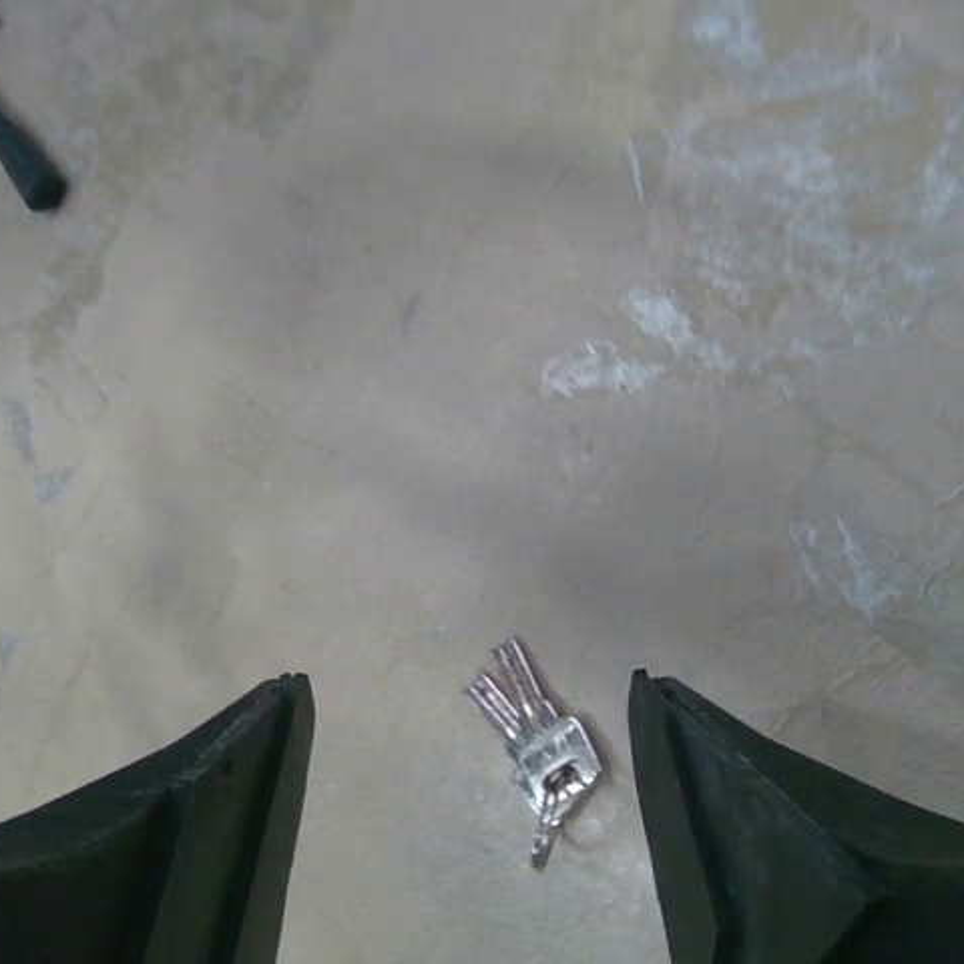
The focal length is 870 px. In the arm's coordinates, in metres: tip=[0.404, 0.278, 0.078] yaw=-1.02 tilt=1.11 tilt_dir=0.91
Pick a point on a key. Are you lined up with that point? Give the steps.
Key: pixel (547, 742)
Spot straight below the gripper: (633, 710)
Error right in the picture ≈ -0.023 m
Error up in the picture ≈ -0.007 m
Picture right, in the arm's axes = (cos(yaw), sin(yaw)) = (cos(-1.02), sin(-1.02)) = (0.523, -0.852)
Picture up, in the arm's axes = (-sin(yaw), cos(yaw)) = (0.852, 0.523)
Move = error right · picture right + error up · picture up = -0.023 · (0.523, -0.852) + (-0.007) · (0.852, 0.523) = (-0.018, 0.016) m
Goal = tip + move = (0.404, 0.278) + (-0.018, 0.016) = (0.386, 0.294) m
Length of the move = √((-0.018)² + 0.016²) = 0.024 m
Lined up (within 0.02 m)? 0.024 ≥ 0.02, so no
